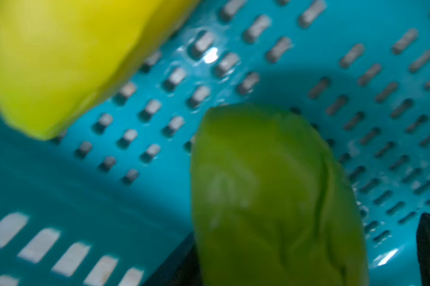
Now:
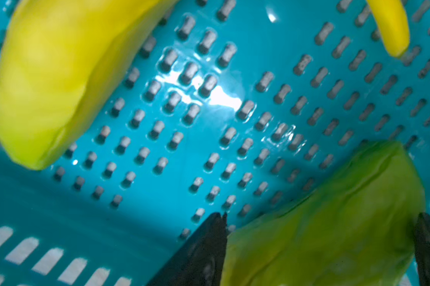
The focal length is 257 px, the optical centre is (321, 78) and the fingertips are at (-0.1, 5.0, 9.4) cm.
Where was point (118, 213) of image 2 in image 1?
[130, 190]
